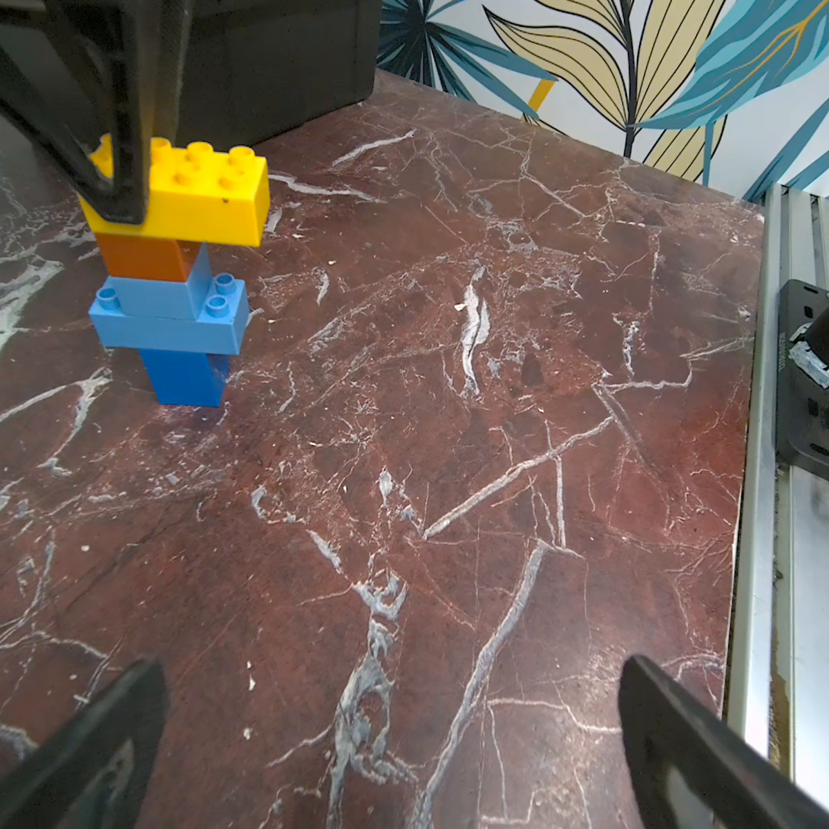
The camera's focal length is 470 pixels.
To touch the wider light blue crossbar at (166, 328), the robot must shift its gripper 10 centimetres left, 2 centimetres up and 14 centimetres forward.
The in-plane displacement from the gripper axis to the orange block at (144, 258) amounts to 10 centimetres left and 5 centimetres up.
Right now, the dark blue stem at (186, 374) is 19 centimetres from the gripper tips.
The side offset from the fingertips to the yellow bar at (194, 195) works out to 7 centimetres left.
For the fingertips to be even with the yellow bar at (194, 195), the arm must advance 12 centimetres.
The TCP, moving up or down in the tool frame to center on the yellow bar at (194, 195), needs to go 8 centimetres up.
